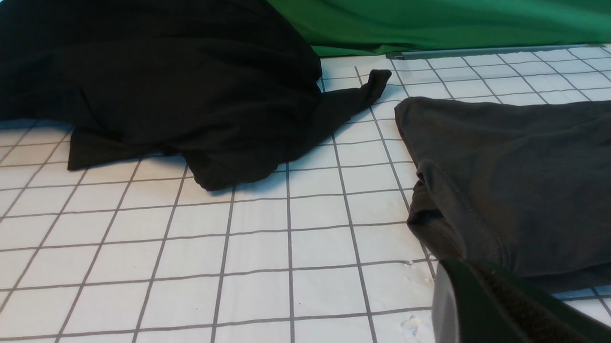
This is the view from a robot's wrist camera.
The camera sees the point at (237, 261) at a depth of thirty centimetres.
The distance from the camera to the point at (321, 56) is sixty-one centimetres.
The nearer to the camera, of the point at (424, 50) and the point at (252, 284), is the point at (252, 284).
